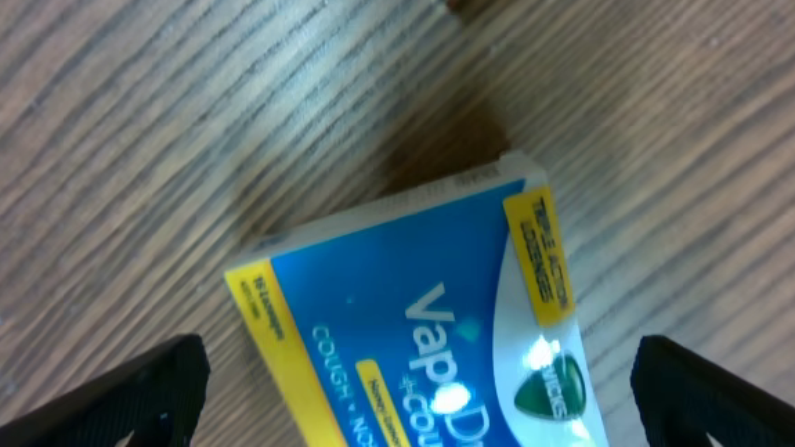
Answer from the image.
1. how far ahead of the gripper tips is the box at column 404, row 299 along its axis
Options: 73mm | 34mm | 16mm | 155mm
16mm
